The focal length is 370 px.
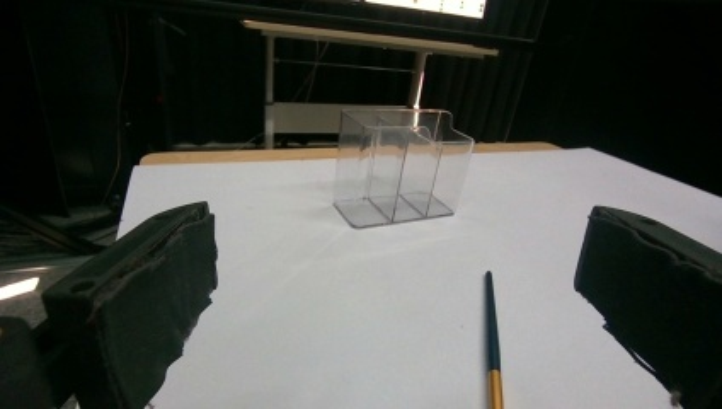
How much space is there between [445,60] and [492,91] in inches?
18.92

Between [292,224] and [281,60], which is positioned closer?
[292,224]

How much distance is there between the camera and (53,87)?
3.805 ft

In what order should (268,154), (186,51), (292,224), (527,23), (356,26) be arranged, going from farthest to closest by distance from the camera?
1. (186,51)
2. (527,23)
3. (356,26)
4. (268,154)
5. (292,224)

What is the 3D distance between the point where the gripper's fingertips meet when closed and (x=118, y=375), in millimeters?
76

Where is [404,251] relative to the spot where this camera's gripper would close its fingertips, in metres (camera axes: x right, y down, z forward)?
(0.030, 0.034, 0.221)

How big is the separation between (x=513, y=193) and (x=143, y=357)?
48.6cm

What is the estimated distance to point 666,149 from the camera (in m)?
1.187

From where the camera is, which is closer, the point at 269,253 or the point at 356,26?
the point at 269,253

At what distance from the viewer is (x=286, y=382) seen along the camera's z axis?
203 mm

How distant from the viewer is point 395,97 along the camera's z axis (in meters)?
2.292

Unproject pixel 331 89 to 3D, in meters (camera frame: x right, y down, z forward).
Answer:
(-0.170, -0.656, 2.100)

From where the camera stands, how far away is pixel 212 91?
81.05 inches

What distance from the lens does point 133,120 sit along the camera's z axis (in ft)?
4.941

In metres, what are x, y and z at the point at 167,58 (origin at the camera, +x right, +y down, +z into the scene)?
(-0.706, -0.534, 1.341)

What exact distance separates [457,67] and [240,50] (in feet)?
4.452

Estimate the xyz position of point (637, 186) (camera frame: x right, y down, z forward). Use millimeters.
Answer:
(429, -28, 568)

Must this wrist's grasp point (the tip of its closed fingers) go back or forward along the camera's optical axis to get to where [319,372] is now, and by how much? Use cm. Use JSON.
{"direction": "forward", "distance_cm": 9.8}

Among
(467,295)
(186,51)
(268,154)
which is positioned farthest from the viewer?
(186,51)

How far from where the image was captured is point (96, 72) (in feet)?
3.854

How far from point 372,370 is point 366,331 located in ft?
0.100

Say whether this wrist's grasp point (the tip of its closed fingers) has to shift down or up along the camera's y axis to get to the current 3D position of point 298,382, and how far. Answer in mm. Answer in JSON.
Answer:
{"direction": "down", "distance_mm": 91}

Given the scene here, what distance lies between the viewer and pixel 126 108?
1.438 m

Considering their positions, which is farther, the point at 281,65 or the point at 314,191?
the point at 281,65

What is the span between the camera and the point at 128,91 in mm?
1441

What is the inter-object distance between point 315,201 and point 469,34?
1141 millimetres

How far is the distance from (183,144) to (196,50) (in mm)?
532
